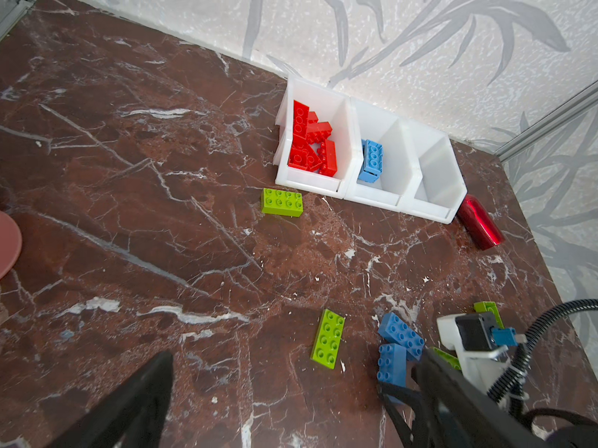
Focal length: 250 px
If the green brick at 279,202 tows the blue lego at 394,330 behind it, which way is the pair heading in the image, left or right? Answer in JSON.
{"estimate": "left"}
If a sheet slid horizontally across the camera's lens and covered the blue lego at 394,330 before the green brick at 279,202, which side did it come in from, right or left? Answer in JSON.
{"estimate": "right"}
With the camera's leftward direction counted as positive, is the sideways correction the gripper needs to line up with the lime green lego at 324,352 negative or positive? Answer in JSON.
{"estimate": "negative"}
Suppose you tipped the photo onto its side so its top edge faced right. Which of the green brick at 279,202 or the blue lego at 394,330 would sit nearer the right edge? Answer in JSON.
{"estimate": "the green brick"}
